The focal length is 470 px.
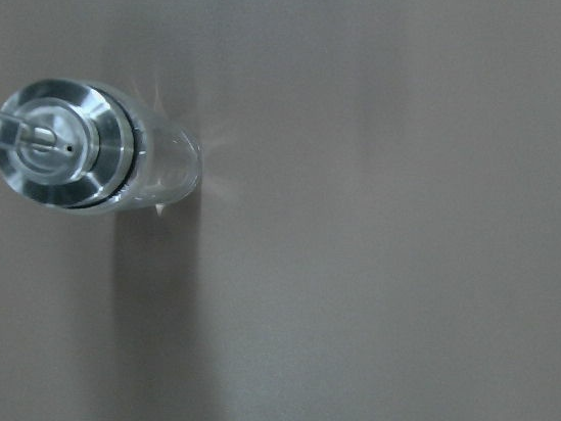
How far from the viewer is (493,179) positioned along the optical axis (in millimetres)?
363

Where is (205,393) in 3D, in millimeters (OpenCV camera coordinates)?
(-57, 142, 368)

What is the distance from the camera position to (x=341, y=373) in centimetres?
37.0

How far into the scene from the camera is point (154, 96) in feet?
1.15

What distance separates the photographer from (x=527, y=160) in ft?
1.19

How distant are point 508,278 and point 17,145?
34.9cm

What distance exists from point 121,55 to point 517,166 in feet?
1.02

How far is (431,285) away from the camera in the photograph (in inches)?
14.45

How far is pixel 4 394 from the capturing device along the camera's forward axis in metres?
0.36

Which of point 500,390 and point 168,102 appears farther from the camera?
point 500,390

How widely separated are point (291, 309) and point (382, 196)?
11.1cm

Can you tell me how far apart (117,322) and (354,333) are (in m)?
0.18

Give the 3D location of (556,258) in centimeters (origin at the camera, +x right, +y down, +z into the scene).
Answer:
(21.9, 3.8, 36.9)

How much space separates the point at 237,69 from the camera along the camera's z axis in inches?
13.83

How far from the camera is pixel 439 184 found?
36.2cm

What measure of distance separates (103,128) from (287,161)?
0.604 ft

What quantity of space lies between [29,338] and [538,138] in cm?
41.8

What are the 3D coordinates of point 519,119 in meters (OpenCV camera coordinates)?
(0.185, -0.071, 0.360)

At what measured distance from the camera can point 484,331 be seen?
0.37 metres
